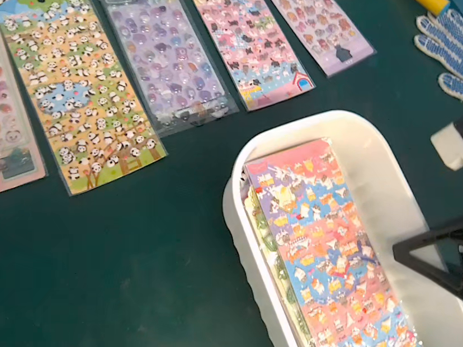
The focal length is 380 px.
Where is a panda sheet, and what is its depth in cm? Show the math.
Position in the image: (78, 89)
Endpoints: (31, 98), (120, 60)
Size in the image = √((120 - 31)² + (98 - 60)²) = 97 px
Real size ≈ 9.2 cm
Depth = focal length × real size / size in the image = 380 × 9.2 / 97 = 36.0 cm
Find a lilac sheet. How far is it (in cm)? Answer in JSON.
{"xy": [310, 7], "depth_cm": 52.2}
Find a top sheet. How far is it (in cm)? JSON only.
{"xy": [339, 262], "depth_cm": 34.9}
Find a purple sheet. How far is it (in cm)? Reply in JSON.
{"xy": [164, 47], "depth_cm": 42.5}
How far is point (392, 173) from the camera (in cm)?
35.9
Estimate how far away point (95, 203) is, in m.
0.342
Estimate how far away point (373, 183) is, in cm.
37.4
